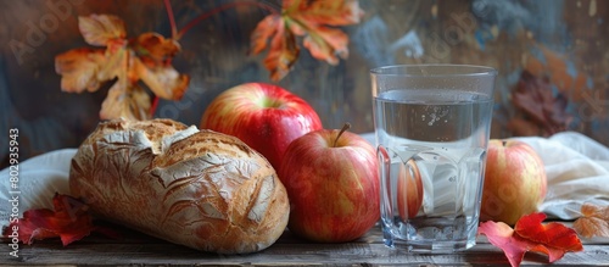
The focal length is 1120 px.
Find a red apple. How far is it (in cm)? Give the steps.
Position in the image: (261, 117)
Edge pixels: (206, 109), (320, 127)
Size in pixels = sqrt((320 - 206)**2 + (127 - 109)**2) = 115 px
Real size ~ 8.2 cm
Depth = focal length * real size / size in pixels = 1120 * 8.2 / 115 = 79.9 cm
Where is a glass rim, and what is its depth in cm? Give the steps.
Position in the image: (435, 70)
Edge pixels: (370, 70), (496, 71)
Size in pixels = sqrt((496 - 370)**2 + (71 - 70)**2) = 126 px
Real size ~ 8.3 cm
Depth = focal length * real size / size in pixels = 1120 * 8.3 / 126 = 73.8 cm
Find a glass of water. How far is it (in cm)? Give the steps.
Position in the image: (431, 153)
Edge pixels: (429, 250), (434, 65)
Size in pixels = sqrt((434 - 429)**2 + (250 - 65)**2) = 185 px
Real size ~ 11.9 cm
Depth = focal length * real size / size in pixels = 1120 * 11.9 / 185 = 72.0 cm
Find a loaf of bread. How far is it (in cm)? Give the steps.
Position in the image: (182, 185)
Edge pixels: (74, 156), (286, 215)
Size in pixels = sqrt((286 - 74)**2 + (215 - 156)**2) = 220 px
Real size ~ 13.8 cm
Depth = focal length * real size / size in pixels = 1120 * 13.8 / 220 = 70.3 cm
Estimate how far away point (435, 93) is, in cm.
71.3
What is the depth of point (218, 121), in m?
0.798
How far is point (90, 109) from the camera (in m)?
0.916
